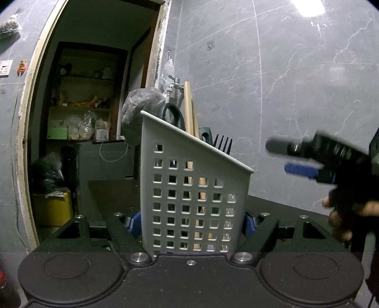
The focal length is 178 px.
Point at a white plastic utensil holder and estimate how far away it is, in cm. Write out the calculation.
Position in the image: (194, 201)
Endpoints: (140, 182), (249, 184)
Span in the image = √((249 - 140)² + (184 - 182)²) = 109 px
True span ≈ 7.2 cm
Depth = focal length × true span / span in the image = 178 × 7.2 / 109 = 11.8 cm
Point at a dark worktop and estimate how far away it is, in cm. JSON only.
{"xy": [111, 196], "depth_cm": 45.6}
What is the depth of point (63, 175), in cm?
145.4
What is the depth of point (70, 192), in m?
1.451
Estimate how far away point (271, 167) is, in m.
0.540
